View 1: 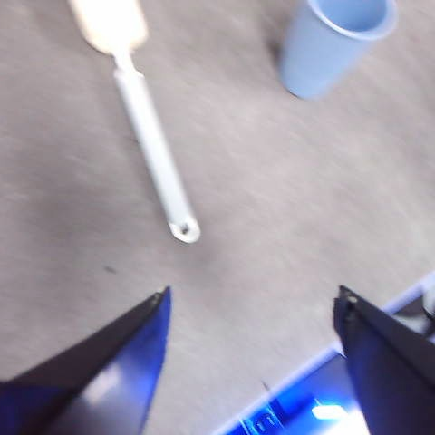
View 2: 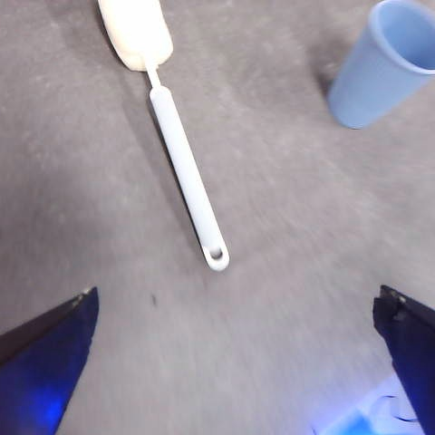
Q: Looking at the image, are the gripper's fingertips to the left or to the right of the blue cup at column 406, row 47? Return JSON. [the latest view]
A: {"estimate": "left"}
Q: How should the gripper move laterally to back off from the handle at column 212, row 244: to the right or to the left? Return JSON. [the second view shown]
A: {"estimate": "right"}
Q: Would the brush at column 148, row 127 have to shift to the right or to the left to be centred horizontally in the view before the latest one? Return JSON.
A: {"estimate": "right"}
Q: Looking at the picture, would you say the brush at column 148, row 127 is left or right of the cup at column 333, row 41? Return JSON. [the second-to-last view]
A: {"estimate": "left"}
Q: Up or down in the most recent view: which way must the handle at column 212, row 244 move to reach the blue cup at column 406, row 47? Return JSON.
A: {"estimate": "up"}
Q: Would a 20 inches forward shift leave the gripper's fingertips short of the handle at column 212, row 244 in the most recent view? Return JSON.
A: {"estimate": false}
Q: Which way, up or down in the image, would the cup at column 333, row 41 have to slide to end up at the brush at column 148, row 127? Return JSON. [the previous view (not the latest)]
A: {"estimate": "down"}
